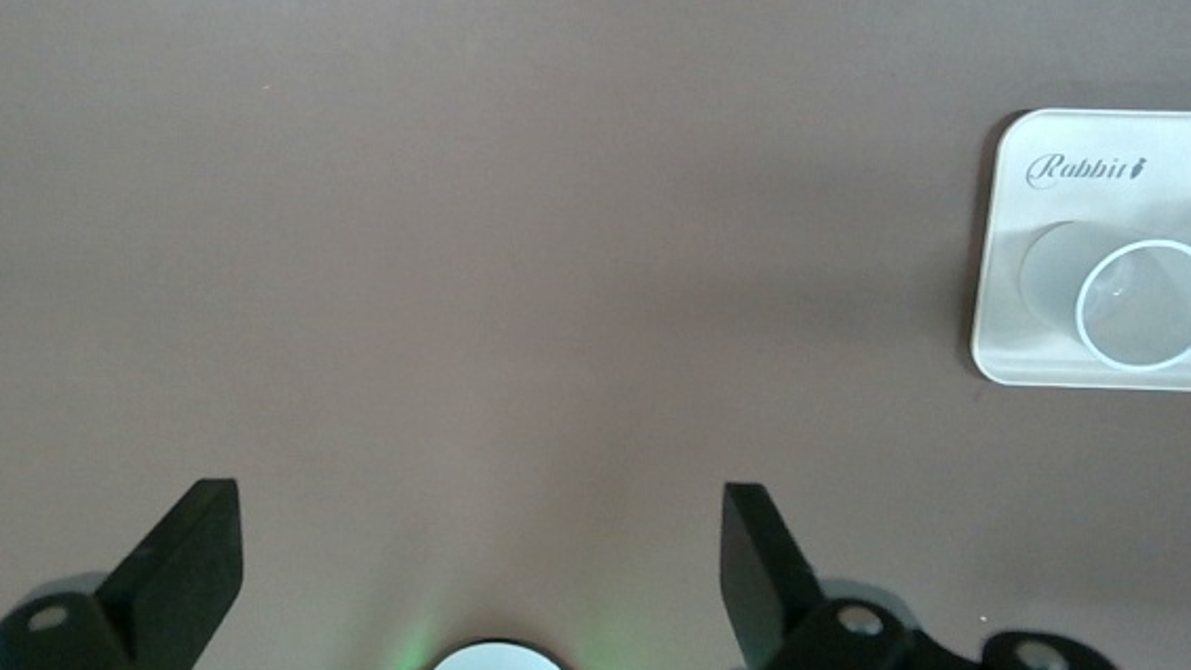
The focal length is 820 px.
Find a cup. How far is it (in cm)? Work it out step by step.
Position in the image: (1107, 285)
Endpoints: (1098, 358), (1126, 232)
Size in the image = sqrt((1126 - 1098)^2 + (358 - 232)^2) = 129 px
True size: about 9.6 cm
Distance = focal length * true size / size in the image = 820 * 9.6 / 129 = 61.0 cm
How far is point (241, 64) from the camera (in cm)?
63.9
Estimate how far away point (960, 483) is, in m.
0.68
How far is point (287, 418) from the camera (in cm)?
69.7
